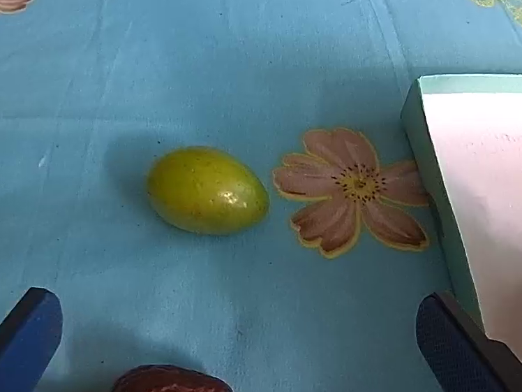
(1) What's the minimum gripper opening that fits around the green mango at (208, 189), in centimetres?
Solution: 3.7 centimeters.
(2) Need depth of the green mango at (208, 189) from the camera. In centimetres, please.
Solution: 17.4 centimeters.
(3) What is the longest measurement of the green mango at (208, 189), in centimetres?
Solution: 5.4 centimeters.
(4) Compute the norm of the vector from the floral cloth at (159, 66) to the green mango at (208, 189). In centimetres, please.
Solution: 10.8 centimeters.
